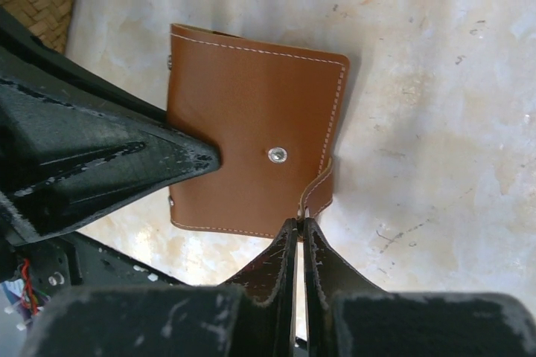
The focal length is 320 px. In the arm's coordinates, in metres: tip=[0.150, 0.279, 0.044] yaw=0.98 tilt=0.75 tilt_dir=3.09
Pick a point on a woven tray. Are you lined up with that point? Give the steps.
Woven tray: at (44, 15)
Spot straight below the gripper: (323, 208)
Error right in the picture ≈ -0.183 m
Error up in the picture ≈ 0.108 m
Picture right, in the arm's axes = (cos(yaw), sin(yaw)) = (cos(0.98), sin(0.98)) = (0.557, 0.830)
Picture up, in the arm's axes = (-sin(yaw), cos(yaw)) = (-0.830, 0.557)
Move = error right · picture right + error up · picture up = -0.183 · (0.557, 0.830) + 0.108 · (-0.830, 0.557) = (-0.192, -0.092) m
New position = tip + move = (0.150, 0.279) + (-0.192, -0.092) = (-0.042, 0.187) m
Length of the move = √((-0.192)² + (-0.092)²) = 0.213 m
Lined up (within 0.02 m)? 0.213 ≥ 0.02, so no
